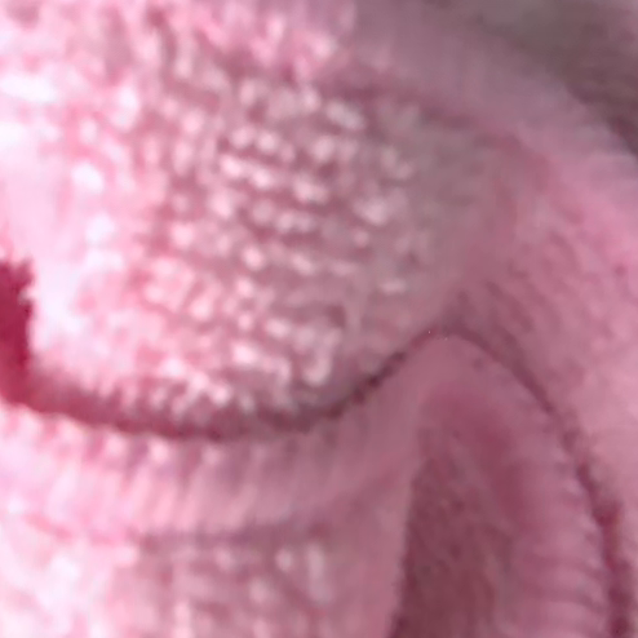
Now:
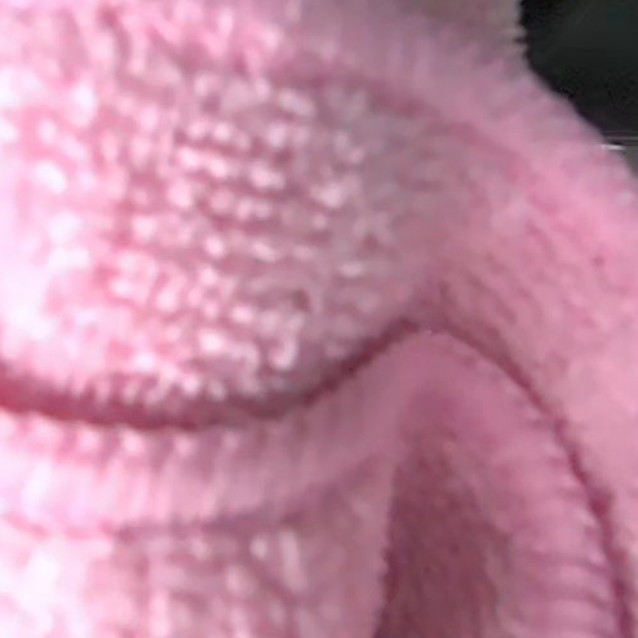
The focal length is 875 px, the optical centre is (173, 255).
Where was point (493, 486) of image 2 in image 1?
moved
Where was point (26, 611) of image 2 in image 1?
moved
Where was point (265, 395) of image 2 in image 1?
moved
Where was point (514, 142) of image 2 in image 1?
moved
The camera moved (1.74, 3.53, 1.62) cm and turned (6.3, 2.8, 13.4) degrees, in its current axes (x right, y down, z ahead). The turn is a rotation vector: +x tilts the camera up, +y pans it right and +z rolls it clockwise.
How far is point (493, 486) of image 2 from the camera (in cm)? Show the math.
Same point in image 1: it moved, so can't triangulate
Depth by eye: about 6.9 cm
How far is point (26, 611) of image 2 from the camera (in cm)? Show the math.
Same point in image 1: it moved, so can't triangulate
Depth by eye: about 6.1 cm
